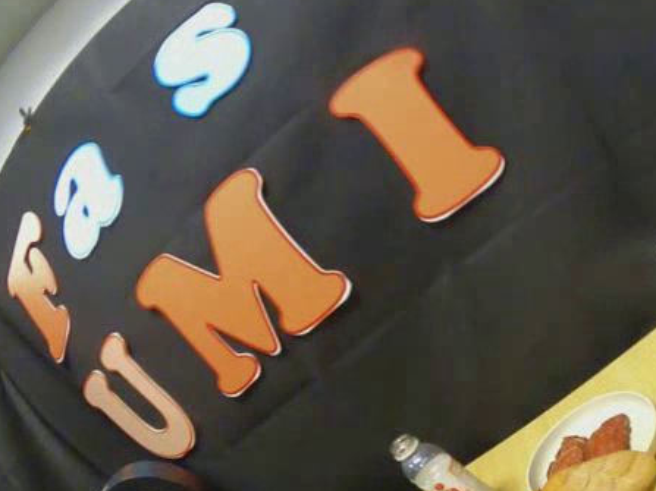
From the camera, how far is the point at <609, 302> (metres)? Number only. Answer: 0.67
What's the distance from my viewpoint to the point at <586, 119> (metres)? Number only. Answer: 0.65
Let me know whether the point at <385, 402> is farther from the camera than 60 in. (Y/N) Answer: N
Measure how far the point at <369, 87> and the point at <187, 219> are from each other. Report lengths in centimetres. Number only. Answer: 42
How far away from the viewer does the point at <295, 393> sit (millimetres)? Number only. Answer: 860
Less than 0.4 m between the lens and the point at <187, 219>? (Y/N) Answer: N
